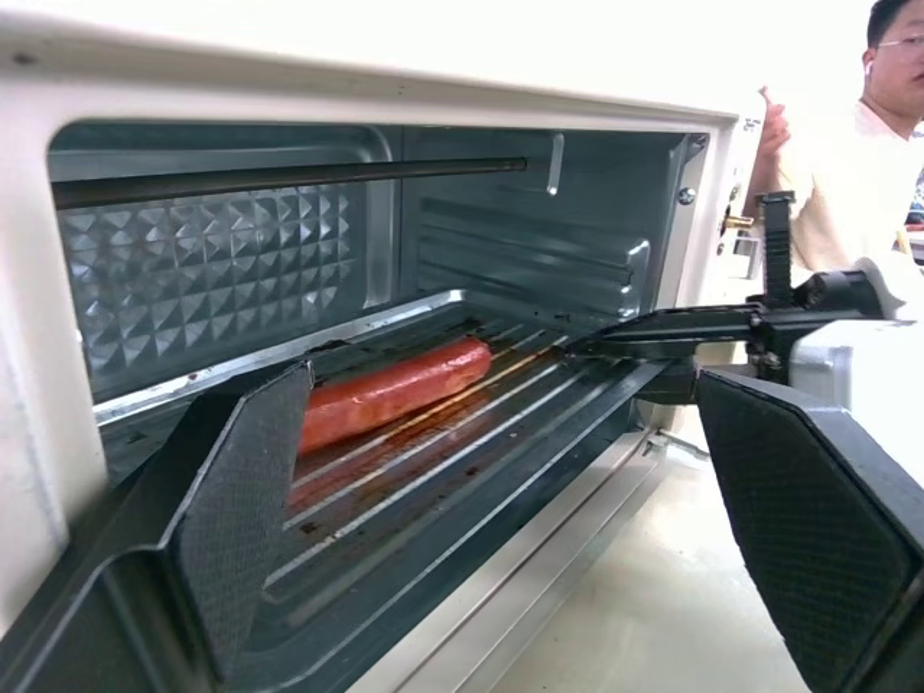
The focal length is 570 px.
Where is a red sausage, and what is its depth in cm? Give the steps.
Position in the image: (344, 410)
Opposite edges: (382, 369), (399, 417)
Span in the image = sqrt((399 - 382)**2 + (417 - 369)**2) = 51 px
Actual span ~ 2.3 cm
Depth = focal length * actual span / span in the image = 570 * 2.3 / 51 = 25.7 cm
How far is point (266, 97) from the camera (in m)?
0.092
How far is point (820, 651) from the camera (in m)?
0.068
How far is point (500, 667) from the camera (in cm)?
20.2
